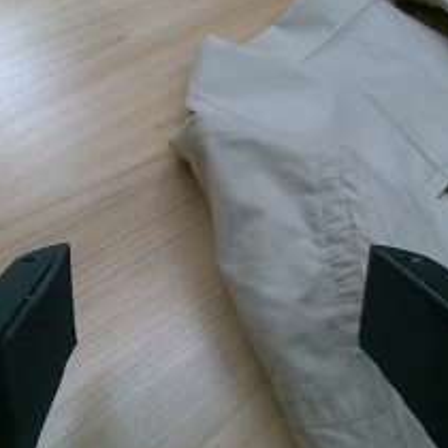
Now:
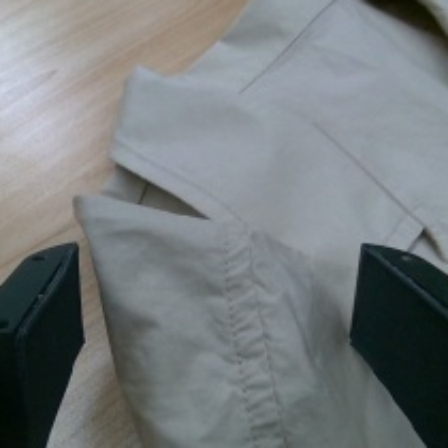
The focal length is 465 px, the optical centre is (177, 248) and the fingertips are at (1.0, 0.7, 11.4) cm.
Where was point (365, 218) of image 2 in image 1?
[406, 169]
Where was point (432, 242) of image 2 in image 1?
out of view
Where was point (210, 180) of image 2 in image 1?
[281, 126]
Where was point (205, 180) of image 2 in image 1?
[278, 126]
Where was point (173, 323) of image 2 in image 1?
[275, 213]
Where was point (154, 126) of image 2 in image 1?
[229, 84]
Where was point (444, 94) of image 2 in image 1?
out of view
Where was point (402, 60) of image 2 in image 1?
[429, 56]
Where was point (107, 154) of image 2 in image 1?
[182, 106]
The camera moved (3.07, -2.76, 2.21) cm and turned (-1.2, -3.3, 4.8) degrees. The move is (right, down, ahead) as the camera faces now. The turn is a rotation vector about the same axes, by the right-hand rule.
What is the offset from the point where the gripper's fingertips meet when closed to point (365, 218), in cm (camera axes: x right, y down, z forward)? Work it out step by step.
In image 1: (406, 169)
Lens distortion: small
Corrected for the turn = (406, 169) rotated by (1.2, 3.3, -4.8) degrees = (433, 136)
Disparity in y = 136 - 218 = -82 px
Pixels from centre = 136 - 248 = -112 px
Depth = (focal length * move down - pixels from centre * move ahead) / disparity = (465 * (-2.76) - (-112) * 2.21) / (-82) = (-1283.4 - (-247.52)) / (-82) = -1035.88 / (-82) = 12.6 cm
Right of the camera = (x - centre x) * depth / focal length = (365 - 177) * 12.6 / 465 = 5.1 cm
Down from the camera = (y - centre y) * depth / focal length = (218 - 248) * 12.6 / 465 = -0.8 cm
Offset = (right, down, depth) - fingertips = (5.1, -0.8, 12.6) - (1.0, 0.7, 11.4) = (4.1, -1.5, 1.2) cm
Between the fingers? no
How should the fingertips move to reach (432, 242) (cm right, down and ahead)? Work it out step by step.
In image 1: out of view, so can't triangulate
Depth by eye ≈ 12.7 cm
Right of the camera = (x - centre x) * depth / focal length = (432 - 177) * 12.7 / 465 = 7.0 cm
Down from the camera = (y - centre y) * depth / focal length = (242 - 248) * 12.7 / 465 = -0.2 cm
Offset = (right, down, depth) - fingertips = (7.0, -0.2, 12.7) - (1.0, 0.7, 11.4) = (6.0, -0.9, 1.3) cm
Between the fingers? no
